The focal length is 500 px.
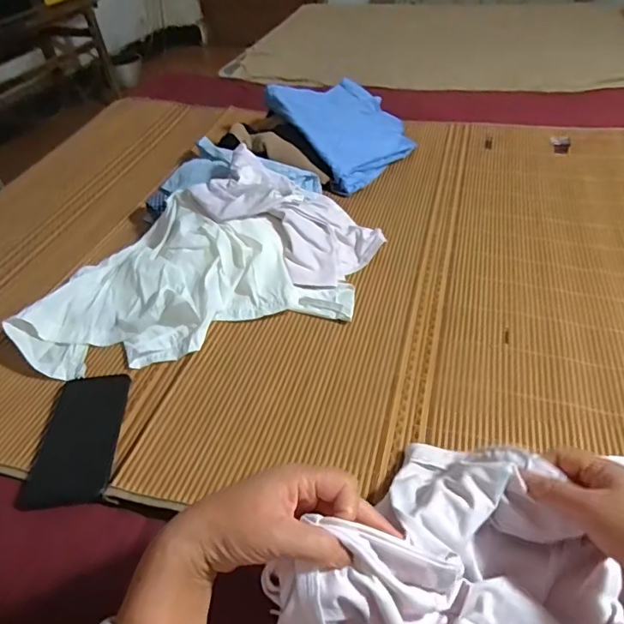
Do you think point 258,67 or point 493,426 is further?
point 258,67

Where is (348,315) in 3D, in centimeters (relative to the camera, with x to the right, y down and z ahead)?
(4.9, 0.4, 67.0)

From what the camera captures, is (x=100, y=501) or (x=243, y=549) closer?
(x=243, y=549)

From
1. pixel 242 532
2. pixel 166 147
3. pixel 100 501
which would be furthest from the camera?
pixel 166 147

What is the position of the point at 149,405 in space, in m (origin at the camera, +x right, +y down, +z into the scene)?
(-0.186, 0.108, 0.576)

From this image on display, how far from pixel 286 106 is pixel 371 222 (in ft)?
1.074

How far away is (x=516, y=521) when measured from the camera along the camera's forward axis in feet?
1.384

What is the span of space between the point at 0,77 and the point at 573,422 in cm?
222.8

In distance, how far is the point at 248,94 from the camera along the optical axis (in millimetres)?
1384

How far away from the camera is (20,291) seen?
758mm

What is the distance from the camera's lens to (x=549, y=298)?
0.693 meters

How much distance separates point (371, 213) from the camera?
0.874 meters

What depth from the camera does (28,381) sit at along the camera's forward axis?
1.979 feet

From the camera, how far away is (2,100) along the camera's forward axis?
1988 millimetres

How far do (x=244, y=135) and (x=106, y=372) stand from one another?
0.570 meters

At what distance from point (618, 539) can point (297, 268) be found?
1.586 feet

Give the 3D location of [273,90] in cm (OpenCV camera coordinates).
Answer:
(-7.7, -44.7, 101.4)

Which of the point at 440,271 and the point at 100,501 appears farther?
the point at 440,271

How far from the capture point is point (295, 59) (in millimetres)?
1536

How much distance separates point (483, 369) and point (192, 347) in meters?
0.358

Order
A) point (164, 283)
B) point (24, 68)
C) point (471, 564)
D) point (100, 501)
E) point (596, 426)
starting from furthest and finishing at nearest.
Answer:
point (24, 68) → point (164, 283) → point (596, 426) → point (100, 501) → point (471, 564)

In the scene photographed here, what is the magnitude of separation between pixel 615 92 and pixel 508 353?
0.936 metres

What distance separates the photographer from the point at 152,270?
0.705 m
